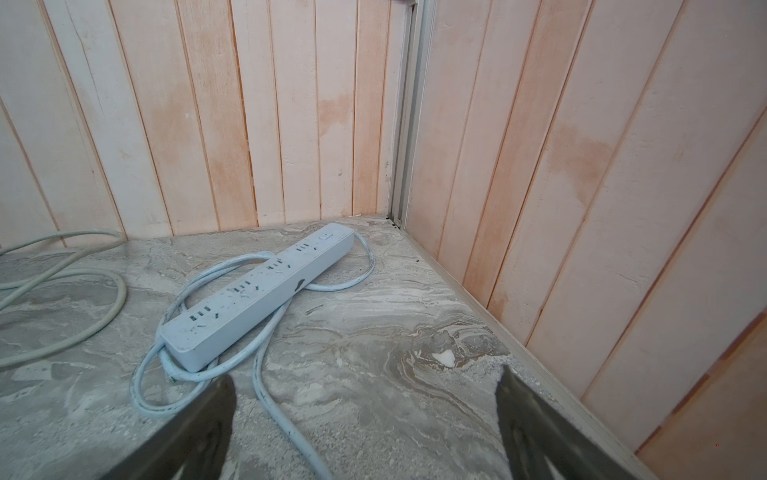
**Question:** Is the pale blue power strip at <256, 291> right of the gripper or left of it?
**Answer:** left

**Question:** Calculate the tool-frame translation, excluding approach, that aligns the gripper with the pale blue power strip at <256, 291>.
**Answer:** left: 4.4 inches and down: 3.0 inches

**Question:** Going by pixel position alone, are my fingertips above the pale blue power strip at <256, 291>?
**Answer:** no

